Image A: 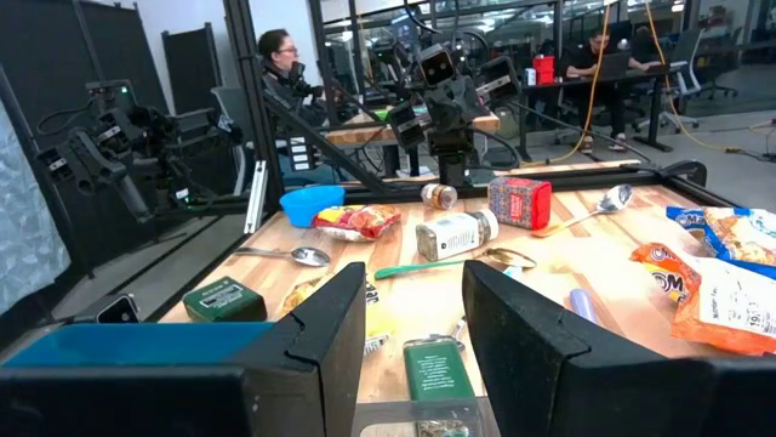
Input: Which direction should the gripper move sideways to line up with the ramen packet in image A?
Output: right
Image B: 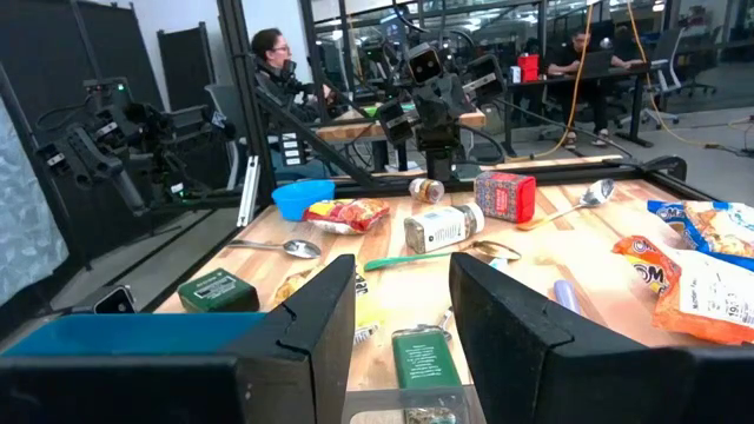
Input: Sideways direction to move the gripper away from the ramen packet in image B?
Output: left
